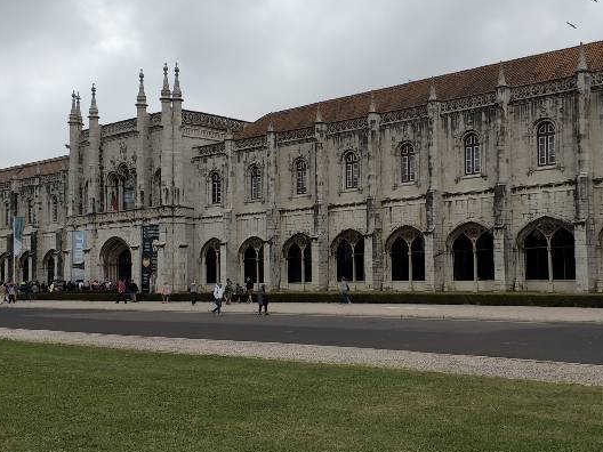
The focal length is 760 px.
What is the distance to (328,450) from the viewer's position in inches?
283

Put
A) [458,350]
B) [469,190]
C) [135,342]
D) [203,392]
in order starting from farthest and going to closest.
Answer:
[469,190] → [135,342] → [458,350] → [203,392]

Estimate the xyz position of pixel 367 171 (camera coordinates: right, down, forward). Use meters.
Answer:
(3.97, -3.27, 45.60)

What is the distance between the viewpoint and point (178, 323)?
27528mm

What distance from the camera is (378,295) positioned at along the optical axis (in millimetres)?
39485

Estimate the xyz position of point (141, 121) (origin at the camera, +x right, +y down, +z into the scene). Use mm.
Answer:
(-12120, -7924, 58789)

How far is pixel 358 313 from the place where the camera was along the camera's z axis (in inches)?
1234

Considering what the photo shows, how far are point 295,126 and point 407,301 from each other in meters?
20.6

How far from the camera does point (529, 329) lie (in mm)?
21948

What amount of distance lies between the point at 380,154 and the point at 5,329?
2566 centimetres

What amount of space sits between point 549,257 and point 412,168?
10121 mm

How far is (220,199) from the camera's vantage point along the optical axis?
55863 millimetres

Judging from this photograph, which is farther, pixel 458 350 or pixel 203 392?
pixel 458 350

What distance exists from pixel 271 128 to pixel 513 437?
44.7 m

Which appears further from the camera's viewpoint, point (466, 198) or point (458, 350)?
point (466, 198)

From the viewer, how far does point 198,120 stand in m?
58.5

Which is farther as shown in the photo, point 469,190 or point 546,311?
point 469,190

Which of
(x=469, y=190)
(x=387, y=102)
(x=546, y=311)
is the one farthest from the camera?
(x=387, y=102)

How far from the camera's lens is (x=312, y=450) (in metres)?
7.21

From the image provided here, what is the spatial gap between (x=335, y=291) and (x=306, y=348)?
27.8 m

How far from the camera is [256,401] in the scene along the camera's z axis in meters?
9.94

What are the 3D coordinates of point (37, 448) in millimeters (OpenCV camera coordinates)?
(-2588, 2184, 7642)

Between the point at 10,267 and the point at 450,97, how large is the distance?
48.4 metres
